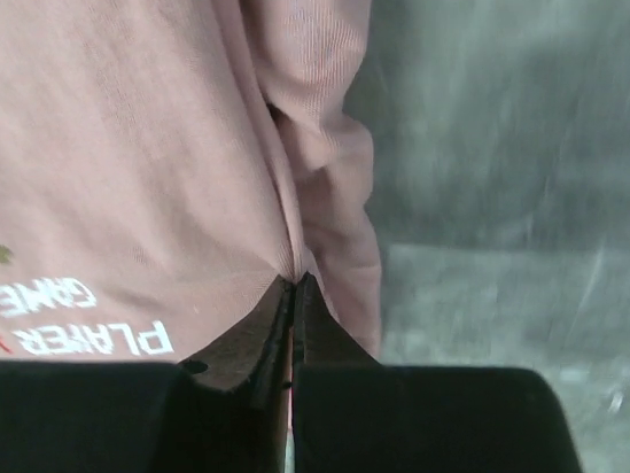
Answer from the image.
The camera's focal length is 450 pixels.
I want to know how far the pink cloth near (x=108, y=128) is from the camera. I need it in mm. 136
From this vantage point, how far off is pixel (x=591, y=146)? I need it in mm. 120
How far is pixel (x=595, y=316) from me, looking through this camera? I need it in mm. 149
